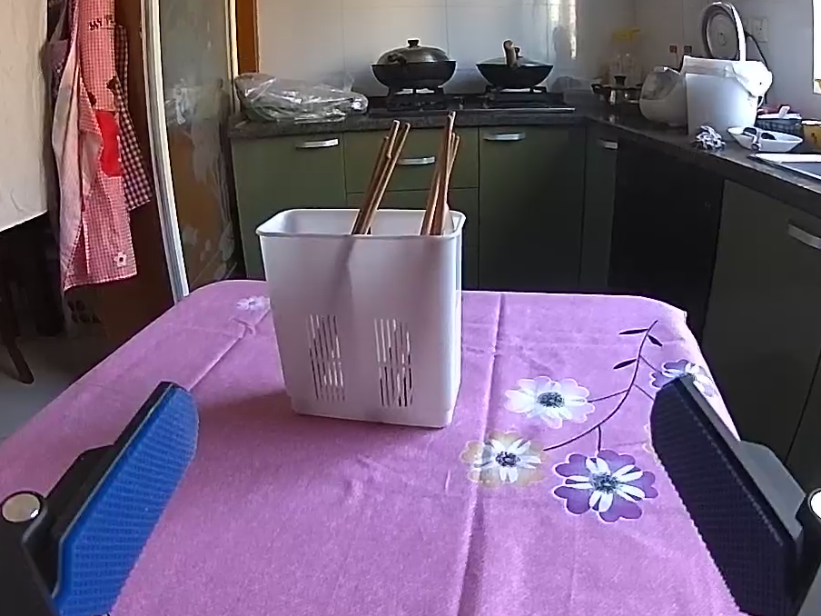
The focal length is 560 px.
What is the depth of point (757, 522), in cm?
6.4
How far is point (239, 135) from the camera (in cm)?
187.7
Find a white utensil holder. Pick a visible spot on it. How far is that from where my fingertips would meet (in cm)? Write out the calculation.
Where the fingertips would meet: pixel (422, 390), depth ≈ 12.9 cm
White utensil holder: pixel (364, 310), depth ≈ 38.8 cm
Forward = object depth - fingertip depth = 38.8 - 12.9 = 25.9 cm
Right of the fingertips ≈ -3.8 cm
Down from the fingertips ≈ 1.5 cm
Straight-line distance = sqrt(forward^2 + right^2 + down^2) = sqrt(25.9^2 + (-3.8)^2 + 1.5^2) = 26.2 cm
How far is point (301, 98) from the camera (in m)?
1.922
